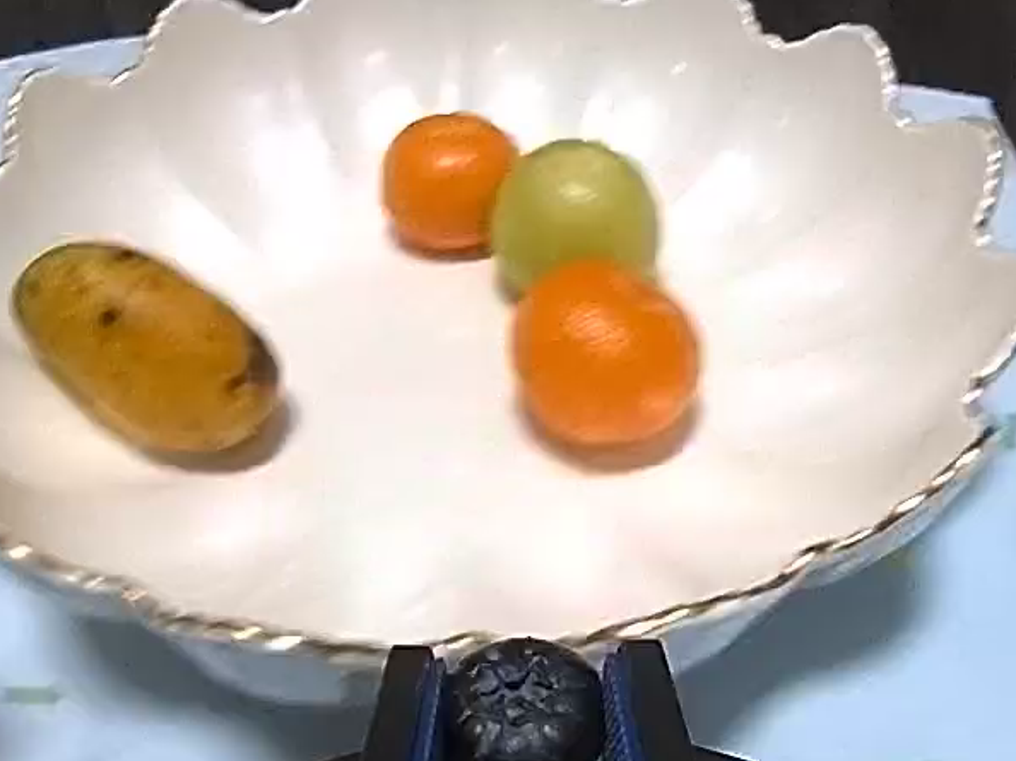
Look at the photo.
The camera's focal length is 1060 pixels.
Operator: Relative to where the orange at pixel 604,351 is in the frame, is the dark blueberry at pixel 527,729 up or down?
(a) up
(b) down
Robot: b
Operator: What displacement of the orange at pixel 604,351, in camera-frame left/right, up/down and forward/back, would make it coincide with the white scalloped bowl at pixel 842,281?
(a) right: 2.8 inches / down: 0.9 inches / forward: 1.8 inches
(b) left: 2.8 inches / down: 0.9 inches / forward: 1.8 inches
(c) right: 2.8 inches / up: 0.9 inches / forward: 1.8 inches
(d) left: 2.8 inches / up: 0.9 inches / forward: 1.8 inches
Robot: c
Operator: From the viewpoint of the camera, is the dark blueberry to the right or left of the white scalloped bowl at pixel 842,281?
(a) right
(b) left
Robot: b
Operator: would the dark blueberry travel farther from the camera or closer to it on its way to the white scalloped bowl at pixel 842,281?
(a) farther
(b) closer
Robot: a
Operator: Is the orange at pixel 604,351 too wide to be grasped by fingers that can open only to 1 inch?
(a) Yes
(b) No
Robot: a
